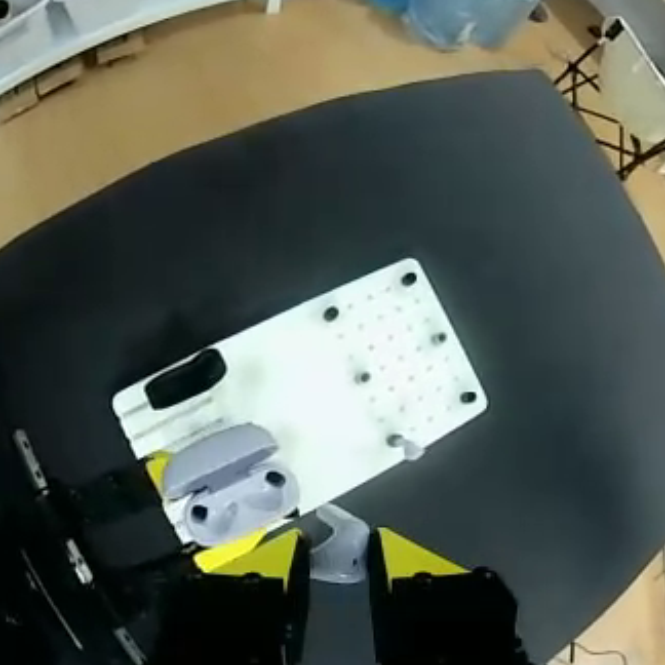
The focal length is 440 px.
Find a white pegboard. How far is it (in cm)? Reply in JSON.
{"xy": [356, 370], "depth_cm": 36.7}
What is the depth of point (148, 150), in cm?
106.6
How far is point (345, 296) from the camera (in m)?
0.37
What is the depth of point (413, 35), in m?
1.32
